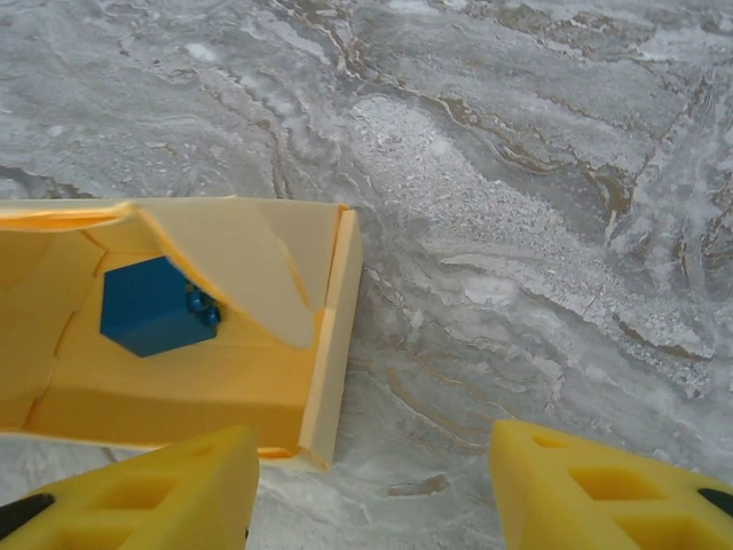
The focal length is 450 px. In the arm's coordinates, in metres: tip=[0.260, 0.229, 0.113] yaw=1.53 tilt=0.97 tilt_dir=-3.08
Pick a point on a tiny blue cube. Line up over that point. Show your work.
Tiny blue cube: pixel (156, 312)
Where the gripper would land: (409, 485)
Error right in the picture: about -0.099 m
Error up in the picture: about 0.065 m
Picture right, in the arm's axes = (cos(yaw), sin(yaw)) = (cos(1.53), sin(1.53)) = (0.041, 0.999)
Picture up, in the arm's axes = (-sin(yaw), cos(yaw)) = (-0.999, 0.041)
Move = error right * picture right + error up * picture up = -0.099 * (0.041, 0.999) + 0.065 * (-0.999, 0.041) = (-0.069, -0.096) m
New position = tip + move = (0.260, 0.229) + (-0.069, -0.096) = (0.191, 0.133) m
Distance to move = sqrt((-0.069)^2 + (-0.096)^2) = 0.118 m
Lined up to begin with (within 0.02 m)? 0.118 >= 0.02, so no
